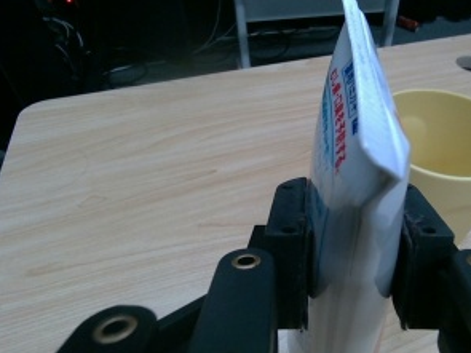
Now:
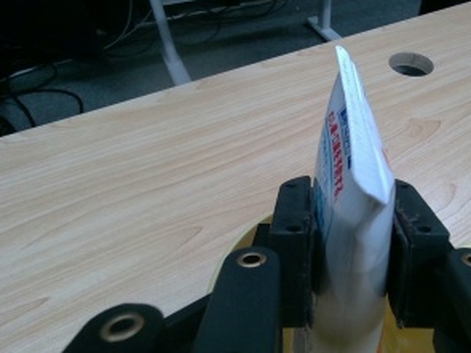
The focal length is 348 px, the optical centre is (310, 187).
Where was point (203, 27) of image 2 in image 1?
[274, 45]
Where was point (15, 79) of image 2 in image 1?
[114, 73]
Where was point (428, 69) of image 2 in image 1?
out of view
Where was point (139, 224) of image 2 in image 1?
[272, 139]
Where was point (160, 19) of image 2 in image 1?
[241, 33]
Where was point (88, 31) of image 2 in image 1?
[183, 37]
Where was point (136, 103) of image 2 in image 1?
[263, 69]
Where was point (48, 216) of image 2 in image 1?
[210, 127]
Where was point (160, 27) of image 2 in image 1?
[240, 40]
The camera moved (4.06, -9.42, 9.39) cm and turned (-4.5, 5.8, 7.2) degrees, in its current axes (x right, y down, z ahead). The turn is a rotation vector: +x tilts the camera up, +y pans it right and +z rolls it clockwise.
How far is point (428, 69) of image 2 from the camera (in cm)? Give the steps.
In image 1: out of view, so can't triangulate
Estimated depth ~ 37.7 cm
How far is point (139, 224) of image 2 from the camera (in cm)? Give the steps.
In image 1: (272, 139)
Lens distortion: small
Without the rotation = (272, 139) rotated by (4.5, -5.8, -7.2) degrees = (227, 117)
Disparity in y = 117 - 224 = -107 px
Pixels from centre = 117 - 187 = -70 px
Depth = (focal length * move down - pixels from centre * move ahead) / disparity = (348 * (-9.42) - (-70) * 9.39) / (-107) = (-3278.16 - (-657.3)) / (-107) = -2620.86 / (-107) = 24.5 cm
